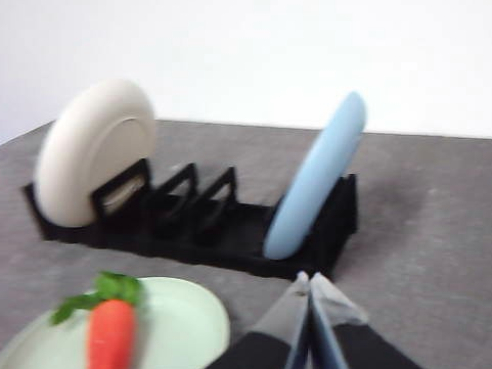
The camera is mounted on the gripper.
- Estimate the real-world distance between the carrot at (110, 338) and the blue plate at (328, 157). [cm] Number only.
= 24.5
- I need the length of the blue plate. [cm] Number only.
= 17.8
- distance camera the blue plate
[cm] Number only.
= 39.7
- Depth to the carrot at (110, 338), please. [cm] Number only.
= 40.0
